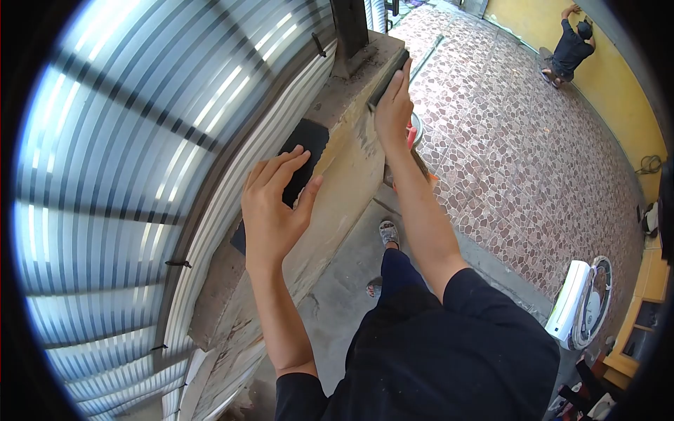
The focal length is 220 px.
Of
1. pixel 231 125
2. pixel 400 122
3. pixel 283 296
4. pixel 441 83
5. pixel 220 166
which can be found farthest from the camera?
pixel 441 83

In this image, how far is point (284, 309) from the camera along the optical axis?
290 mm

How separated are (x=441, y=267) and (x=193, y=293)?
0.452 metres

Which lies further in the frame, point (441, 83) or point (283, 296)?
point (441, 83)

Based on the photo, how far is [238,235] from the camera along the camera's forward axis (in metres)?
0.307

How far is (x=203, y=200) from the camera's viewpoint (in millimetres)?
223

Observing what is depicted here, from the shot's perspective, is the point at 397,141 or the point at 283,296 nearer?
the point at 283,296

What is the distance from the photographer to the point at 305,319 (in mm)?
1372

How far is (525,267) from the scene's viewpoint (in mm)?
1213

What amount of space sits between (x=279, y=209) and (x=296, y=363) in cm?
27.9

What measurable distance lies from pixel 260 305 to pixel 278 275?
0.062 meters

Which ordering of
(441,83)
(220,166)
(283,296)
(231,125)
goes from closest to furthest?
(231,125) < (220,166) < (283,296) < (441,83)

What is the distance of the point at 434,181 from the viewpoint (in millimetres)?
1437

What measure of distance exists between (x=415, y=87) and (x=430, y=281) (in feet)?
5.630

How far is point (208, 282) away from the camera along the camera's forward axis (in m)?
0.309

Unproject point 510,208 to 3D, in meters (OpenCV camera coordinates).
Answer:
(1.258, -0.023, 1.295)

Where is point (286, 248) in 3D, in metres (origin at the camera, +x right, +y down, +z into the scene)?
(-0.076, 0.047, 0.267)

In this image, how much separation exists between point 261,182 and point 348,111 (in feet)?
0.553

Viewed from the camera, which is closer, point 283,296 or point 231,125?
point 231,125

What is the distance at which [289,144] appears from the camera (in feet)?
1.007

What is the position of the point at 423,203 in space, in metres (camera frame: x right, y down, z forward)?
(0.137, -0.013, 0.365)

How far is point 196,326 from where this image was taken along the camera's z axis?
1.003ft

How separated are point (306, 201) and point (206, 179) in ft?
0.432
